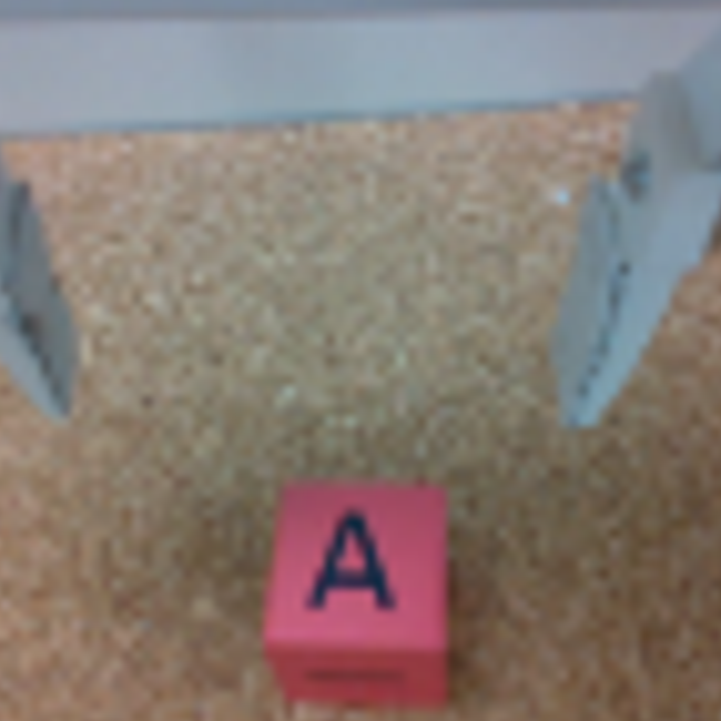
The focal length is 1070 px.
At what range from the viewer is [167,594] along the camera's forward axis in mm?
246

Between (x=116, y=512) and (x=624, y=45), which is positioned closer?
(x=116, y=512)

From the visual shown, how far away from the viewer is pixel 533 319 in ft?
0.931

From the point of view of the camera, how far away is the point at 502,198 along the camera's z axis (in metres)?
0.310

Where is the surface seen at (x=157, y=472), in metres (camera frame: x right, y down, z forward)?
(-0.050, 0.028, 0.265)

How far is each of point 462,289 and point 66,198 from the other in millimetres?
125

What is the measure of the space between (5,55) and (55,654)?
189 millimetres

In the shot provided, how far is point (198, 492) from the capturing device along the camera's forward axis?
26.1cm

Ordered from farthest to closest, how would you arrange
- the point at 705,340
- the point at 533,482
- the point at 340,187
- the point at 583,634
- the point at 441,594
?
1. the point at 340,187
2. the point at 705,340
3. the point at 533,482
4. the point at 583,634
5. the point at 441,594

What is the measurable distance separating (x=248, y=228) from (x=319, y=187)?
2.5 cm

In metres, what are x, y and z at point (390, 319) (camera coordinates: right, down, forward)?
(0.008, -0.011, 0.287)

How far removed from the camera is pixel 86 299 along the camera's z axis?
0.984ft

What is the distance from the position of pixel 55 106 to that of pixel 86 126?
0.037 ft

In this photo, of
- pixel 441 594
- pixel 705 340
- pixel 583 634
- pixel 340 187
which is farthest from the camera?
pixel 340 187

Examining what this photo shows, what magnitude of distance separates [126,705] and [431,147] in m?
0.183

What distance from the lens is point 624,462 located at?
0.843 feet

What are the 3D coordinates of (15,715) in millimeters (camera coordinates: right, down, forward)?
(-75, 77, 232)

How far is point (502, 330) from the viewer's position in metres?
0.282

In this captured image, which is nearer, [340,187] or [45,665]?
[45,665]

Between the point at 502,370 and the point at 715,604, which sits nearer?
the point at 715,604

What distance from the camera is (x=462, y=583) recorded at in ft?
0.793

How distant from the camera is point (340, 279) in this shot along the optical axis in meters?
0.297

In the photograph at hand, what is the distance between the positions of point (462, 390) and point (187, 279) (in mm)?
86
